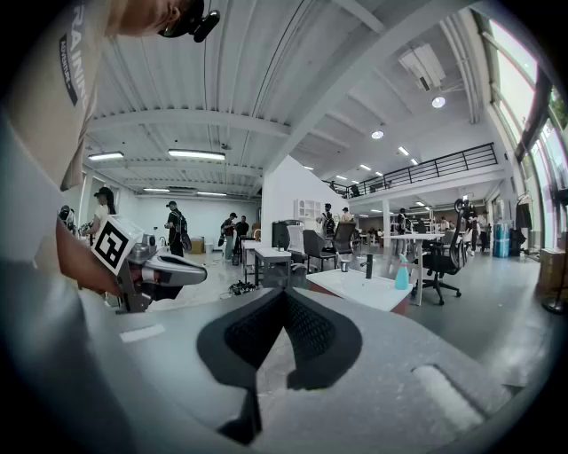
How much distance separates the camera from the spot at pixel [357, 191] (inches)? 278.1 inches.
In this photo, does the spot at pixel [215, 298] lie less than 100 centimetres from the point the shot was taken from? Nope.
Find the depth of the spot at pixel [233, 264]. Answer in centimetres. 392.1 centimetres.
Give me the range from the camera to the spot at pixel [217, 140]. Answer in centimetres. 227.6 centimetres.
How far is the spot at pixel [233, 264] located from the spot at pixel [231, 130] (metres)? 3.523 metres.
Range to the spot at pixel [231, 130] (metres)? 2.043 metres.
